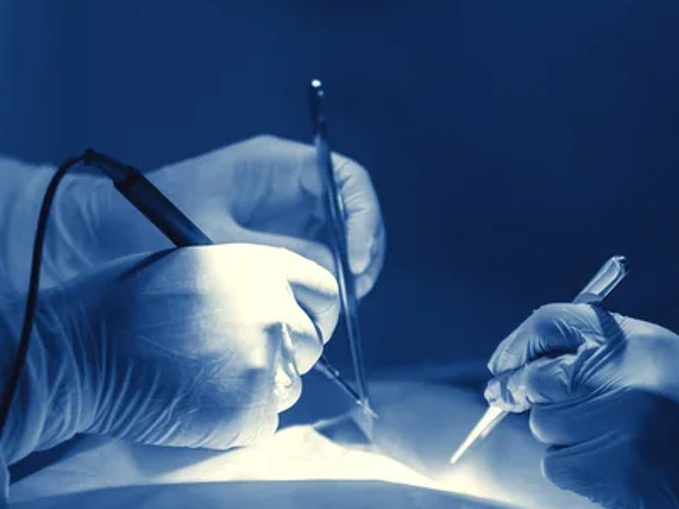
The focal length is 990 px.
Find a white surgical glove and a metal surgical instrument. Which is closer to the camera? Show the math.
White surgical glove: at (115, 229), depth ≈ 64.1 cm
Metal surgical instrument: at (337, 242), depth ≈ 56.4 cm
Compare the depths: 56.4 < 64.1
Closer to the camera: metal surgical instrument
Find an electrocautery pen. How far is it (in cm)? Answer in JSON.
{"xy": [180, 230], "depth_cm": 48.2}
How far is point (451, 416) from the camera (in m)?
0.613
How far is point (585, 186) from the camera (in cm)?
59.0
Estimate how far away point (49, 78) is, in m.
0.670
